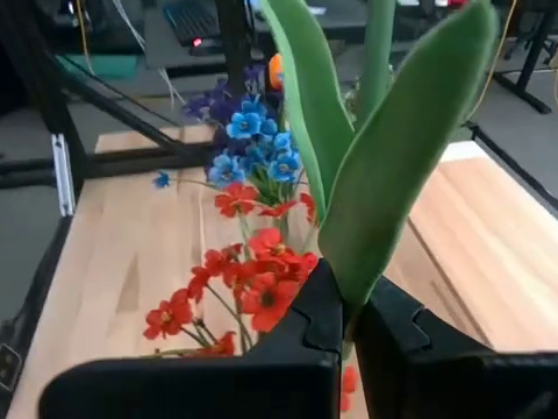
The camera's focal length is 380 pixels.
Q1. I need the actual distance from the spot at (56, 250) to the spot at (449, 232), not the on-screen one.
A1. Roughly 24.8 inches.

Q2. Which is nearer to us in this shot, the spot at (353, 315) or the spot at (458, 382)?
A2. The spot at (458, 382).

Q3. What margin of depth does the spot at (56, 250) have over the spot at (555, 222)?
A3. Roughly 8.1 inches.

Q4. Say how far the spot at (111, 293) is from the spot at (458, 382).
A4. Roughly 24.8 inches.

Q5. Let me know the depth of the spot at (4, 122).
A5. Roughly 109.5 inches.

